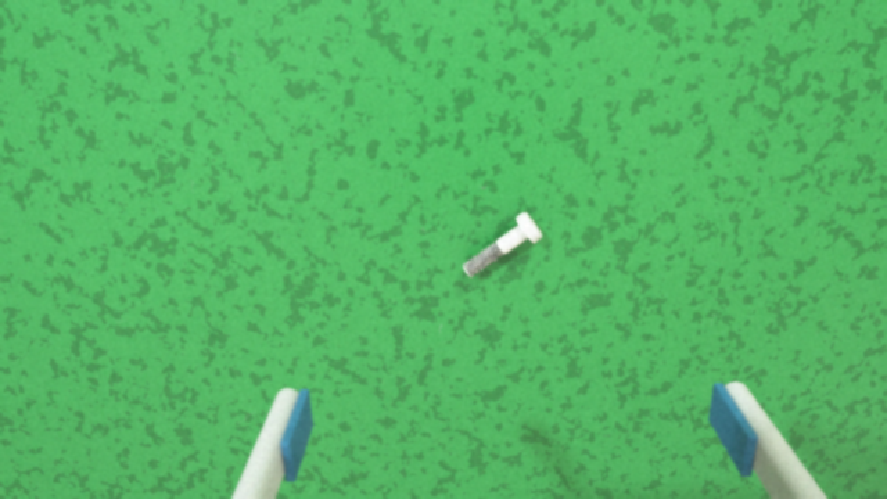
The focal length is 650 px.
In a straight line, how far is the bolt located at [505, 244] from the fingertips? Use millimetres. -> roughly 101 mm
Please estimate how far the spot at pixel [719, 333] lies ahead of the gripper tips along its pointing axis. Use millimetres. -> roughly 110 mm
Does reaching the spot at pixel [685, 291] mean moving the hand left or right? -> right
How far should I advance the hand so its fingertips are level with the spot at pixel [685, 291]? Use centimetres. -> roughly 11.0 cm
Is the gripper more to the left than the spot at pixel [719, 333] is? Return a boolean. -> true
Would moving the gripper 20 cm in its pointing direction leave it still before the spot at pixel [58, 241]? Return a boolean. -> false
